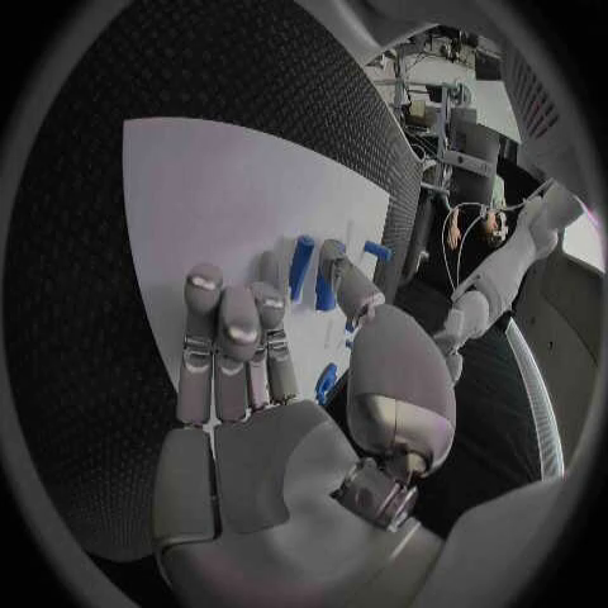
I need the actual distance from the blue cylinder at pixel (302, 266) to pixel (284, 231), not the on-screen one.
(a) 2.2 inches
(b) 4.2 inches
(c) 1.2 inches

(c)

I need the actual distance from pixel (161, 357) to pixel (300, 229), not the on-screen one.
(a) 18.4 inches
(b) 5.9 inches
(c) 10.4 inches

(b)

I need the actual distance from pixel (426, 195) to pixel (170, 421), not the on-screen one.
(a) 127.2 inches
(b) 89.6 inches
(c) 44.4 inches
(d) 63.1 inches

(d)

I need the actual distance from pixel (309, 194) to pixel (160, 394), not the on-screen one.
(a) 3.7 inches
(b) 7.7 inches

(b)

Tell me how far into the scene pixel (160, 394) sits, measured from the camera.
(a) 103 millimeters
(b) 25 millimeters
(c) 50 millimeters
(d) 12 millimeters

(a)

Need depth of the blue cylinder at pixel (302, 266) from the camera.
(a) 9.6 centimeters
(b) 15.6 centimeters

(b)

